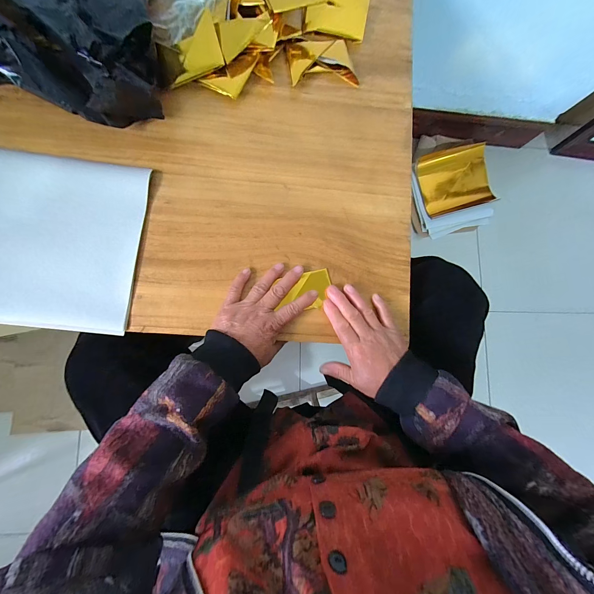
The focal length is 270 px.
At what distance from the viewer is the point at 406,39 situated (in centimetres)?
42.6

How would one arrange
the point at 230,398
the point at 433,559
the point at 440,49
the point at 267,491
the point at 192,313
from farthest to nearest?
the point at 440,49
the point at 192,313
the point at 230,398
the point at 267,491
the point at 433,559

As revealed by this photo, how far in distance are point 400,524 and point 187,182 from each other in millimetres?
428

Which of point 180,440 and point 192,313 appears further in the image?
point 192,313

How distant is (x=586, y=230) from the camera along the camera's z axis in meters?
0.96

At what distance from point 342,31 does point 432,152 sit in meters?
0.62

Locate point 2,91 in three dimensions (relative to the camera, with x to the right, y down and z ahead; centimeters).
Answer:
(-38.9, -27.1, 36.1)

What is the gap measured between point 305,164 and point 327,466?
0.38 metres

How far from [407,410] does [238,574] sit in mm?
217

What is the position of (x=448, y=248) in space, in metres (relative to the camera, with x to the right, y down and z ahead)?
(0.501, -0.161, 0.907)

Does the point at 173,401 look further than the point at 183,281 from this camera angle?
No

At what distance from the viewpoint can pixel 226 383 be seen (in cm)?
28.7

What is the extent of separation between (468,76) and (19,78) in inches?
37.15

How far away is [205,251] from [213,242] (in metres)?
0.02

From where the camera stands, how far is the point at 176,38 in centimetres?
39.6

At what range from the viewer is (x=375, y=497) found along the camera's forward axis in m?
0.21

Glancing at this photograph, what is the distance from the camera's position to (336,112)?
16.17 inches

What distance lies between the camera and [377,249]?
0.39 metres

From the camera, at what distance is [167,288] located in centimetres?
35.6

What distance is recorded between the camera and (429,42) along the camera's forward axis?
680 mm

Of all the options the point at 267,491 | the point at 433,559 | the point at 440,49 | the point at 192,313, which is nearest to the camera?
the point at 433,559

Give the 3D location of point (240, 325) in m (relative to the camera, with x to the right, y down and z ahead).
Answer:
(-0.068, 0.034, 0.329)

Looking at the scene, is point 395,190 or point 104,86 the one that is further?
point 395,190
